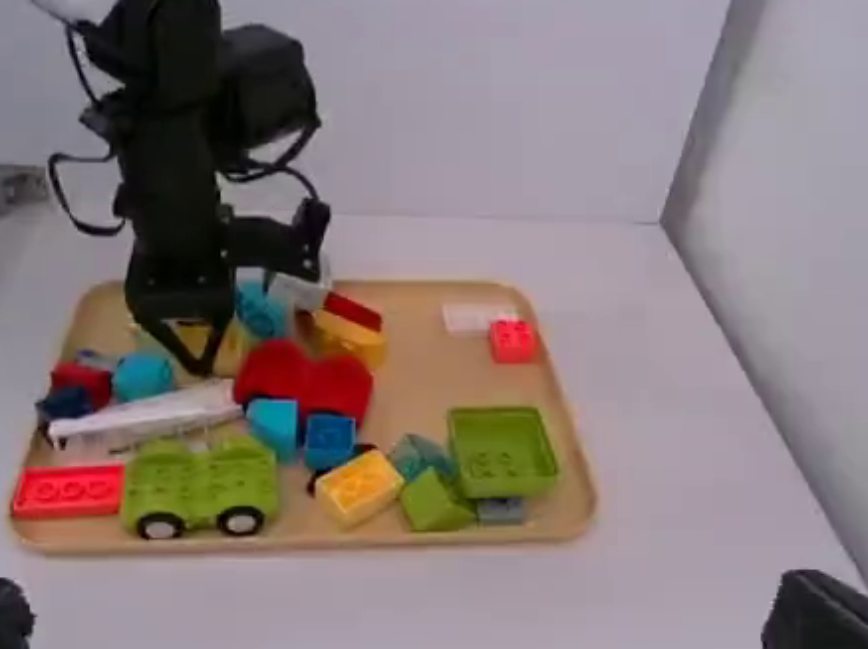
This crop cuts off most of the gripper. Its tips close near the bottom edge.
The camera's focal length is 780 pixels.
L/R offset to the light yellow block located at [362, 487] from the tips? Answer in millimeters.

It's 25 mm to the left.

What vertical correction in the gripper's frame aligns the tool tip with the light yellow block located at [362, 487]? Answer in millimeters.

Go 234 mm down.

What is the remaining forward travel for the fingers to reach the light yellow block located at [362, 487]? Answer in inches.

Approximately 13.2 in.

